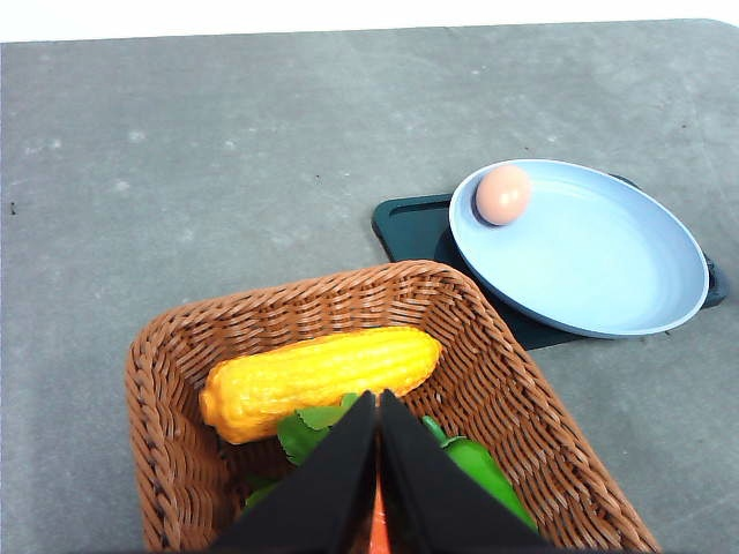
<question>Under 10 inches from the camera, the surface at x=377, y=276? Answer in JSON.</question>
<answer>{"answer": false}</answer>
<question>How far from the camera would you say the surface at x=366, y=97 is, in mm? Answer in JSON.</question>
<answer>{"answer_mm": 588}</answer>
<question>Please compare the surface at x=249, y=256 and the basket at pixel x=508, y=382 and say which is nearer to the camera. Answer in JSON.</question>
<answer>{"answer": "basket at pixel x=508, y=382"}</answer>
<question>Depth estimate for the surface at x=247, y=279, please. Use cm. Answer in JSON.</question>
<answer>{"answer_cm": 38.3}</answer>
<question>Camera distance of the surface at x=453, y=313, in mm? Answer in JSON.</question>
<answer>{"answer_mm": 323}</answer>
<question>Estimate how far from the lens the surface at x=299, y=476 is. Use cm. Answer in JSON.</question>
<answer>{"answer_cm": 8.6}</answer>
